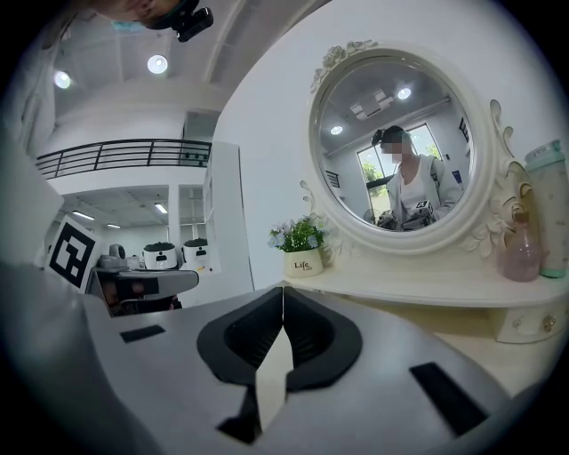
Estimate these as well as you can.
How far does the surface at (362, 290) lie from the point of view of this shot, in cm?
23.4 cm
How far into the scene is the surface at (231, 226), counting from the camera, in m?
1.033 m
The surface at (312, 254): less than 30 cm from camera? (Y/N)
N
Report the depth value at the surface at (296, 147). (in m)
0.498 m
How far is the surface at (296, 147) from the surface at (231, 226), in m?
0.787 m
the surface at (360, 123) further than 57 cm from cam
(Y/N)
N
